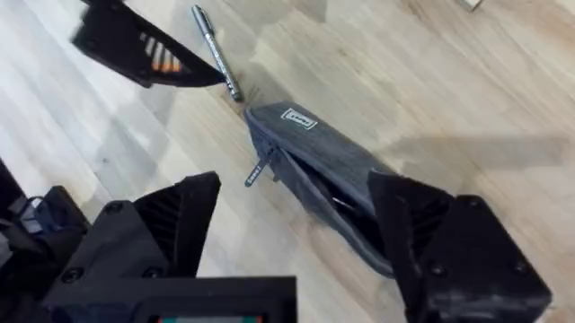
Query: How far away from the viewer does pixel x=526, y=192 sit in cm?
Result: About 33.2 cm.
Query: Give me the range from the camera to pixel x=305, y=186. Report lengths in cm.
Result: About 32.5 cm.
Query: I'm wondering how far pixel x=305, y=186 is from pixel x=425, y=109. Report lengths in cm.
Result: About 15.9 cm.
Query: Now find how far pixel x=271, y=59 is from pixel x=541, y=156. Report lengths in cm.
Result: About 31.2 cm.
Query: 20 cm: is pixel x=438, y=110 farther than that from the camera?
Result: Yes.
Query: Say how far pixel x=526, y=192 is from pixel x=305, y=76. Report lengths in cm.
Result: About 26.8 cm.
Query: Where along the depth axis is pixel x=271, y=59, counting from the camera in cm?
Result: About 41.2 cm.
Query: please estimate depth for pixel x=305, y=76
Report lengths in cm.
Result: About 40.0 cm.
